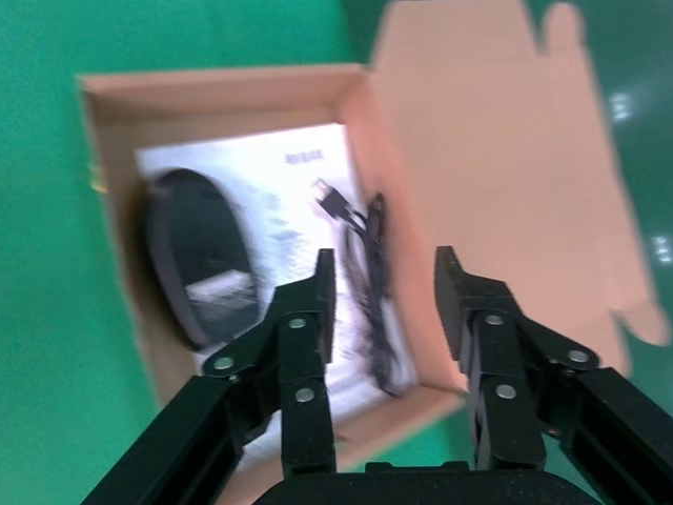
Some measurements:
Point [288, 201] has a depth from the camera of 33.4 cm.
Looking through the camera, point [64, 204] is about 27.4 cm away.
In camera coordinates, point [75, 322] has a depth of 26.2 cm.
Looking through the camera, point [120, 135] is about 29.4 cm away.
